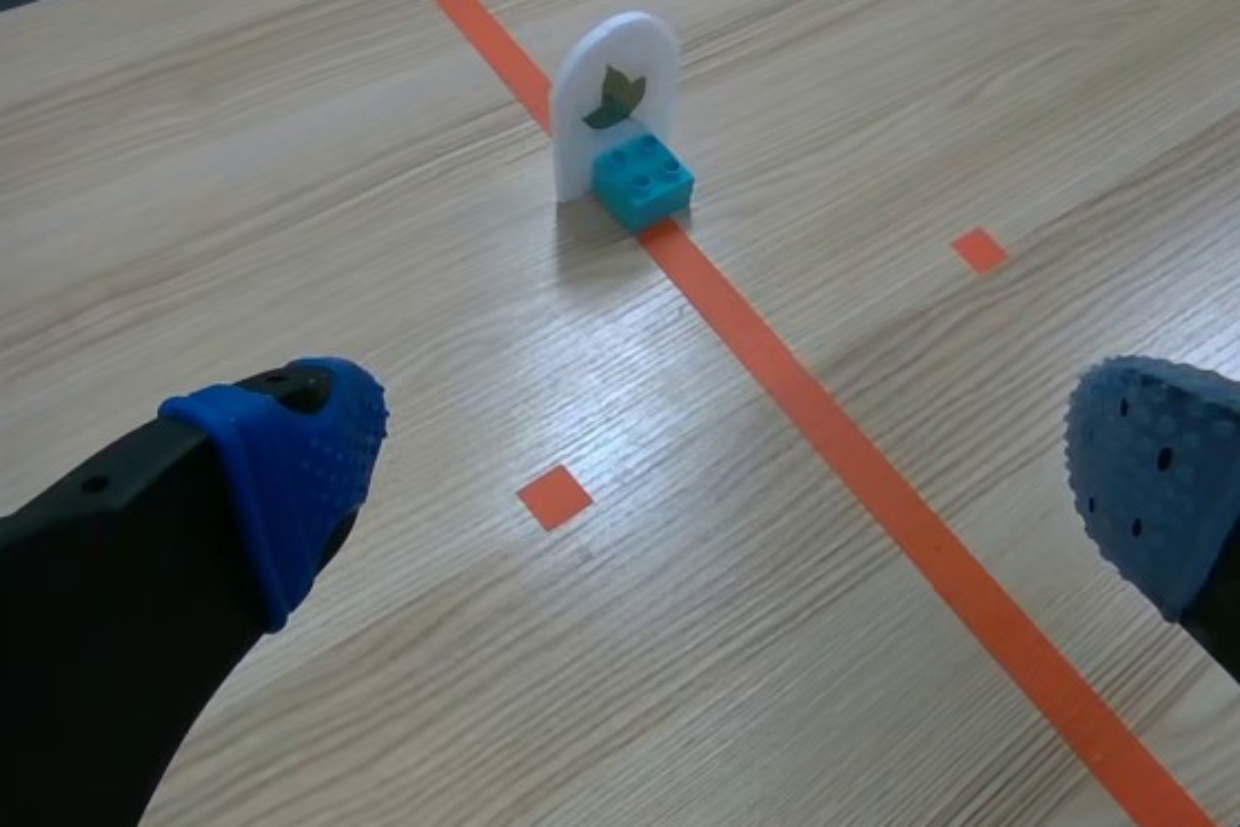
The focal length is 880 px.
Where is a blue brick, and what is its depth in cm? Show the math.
Location: (642, 182)
Endpoints: (602, 200), (680, 162)
Span in pixels = √((680 − 602)² + (200 − 162)²) = 87 px
Physical span ≈ 3.6 cm
Depth = focal length × physical span ÷ span in pixels = 880 × 3.6 ÷ 87 = 36.4 cm
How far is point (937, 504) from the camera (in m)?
0.313
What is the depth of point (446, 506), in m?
0.309
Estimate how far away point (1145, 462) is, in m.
0.094
